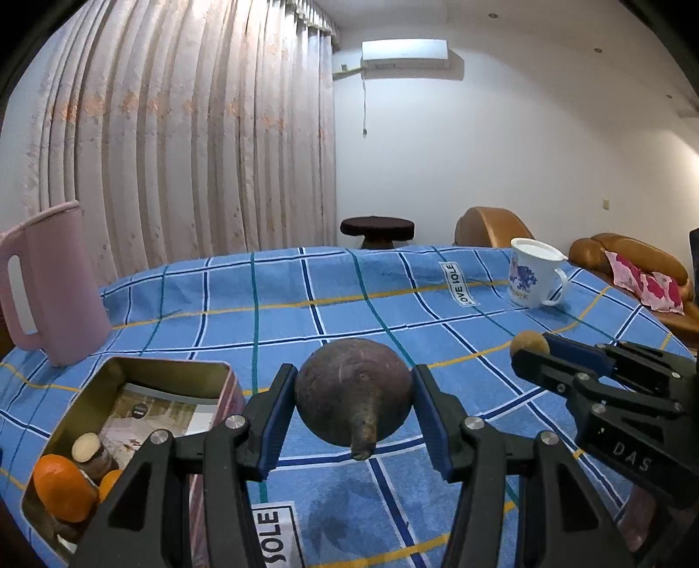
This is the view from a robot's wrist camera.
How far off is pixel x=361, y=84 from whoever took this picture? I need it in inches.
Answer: About 78.6 inches.
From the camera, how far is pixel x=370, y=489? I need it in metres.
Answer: It's about 0.143 metres away.
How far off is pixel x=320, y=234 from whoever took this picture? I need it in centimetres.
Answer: It's about 233.4 centimetres away.
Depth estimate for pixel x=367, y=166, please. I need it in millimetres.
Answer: The depth is 2375 millimetres.
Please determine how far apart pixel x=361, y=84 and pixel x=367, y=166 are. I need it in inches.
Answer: approx 35.4 inches
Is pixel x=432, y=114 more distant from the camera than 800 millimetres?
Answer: Yes
